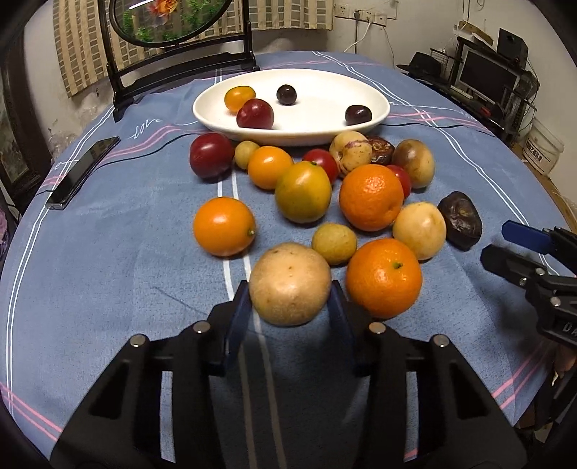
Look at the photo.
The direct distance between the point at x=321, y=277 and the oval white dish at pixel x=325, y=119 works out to 213 mm.
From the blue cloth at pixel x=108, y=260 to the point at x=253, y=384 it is 145 mm.
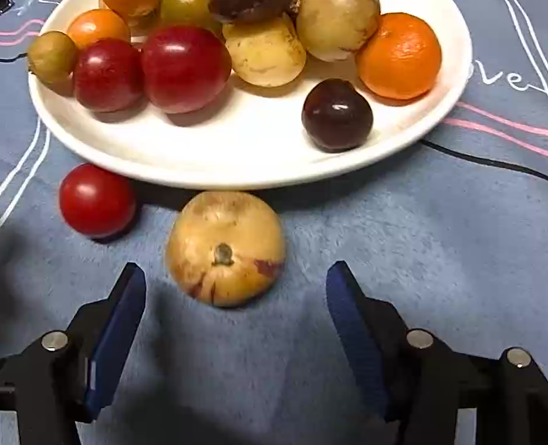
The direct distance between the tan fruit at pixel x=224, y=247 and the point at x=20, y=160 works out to 138 mm.
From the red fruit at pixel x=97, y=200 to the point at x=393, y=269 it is 117 mm.
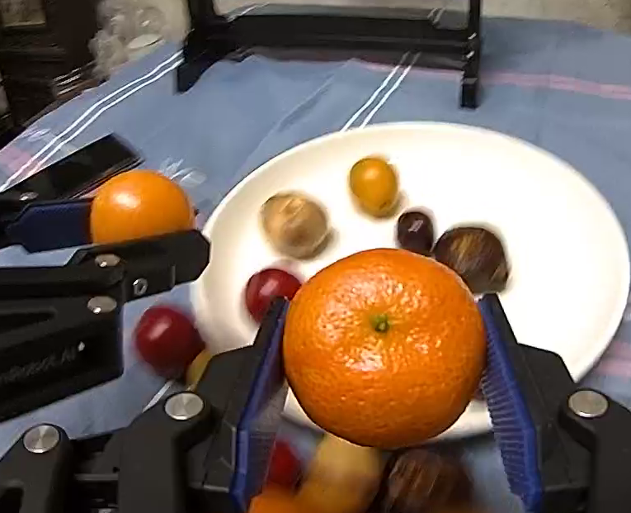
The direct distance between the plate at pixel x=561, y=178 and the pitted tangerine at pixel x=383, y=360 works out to 274 mm.
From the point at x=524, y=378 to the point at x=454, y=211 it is 267 mm.
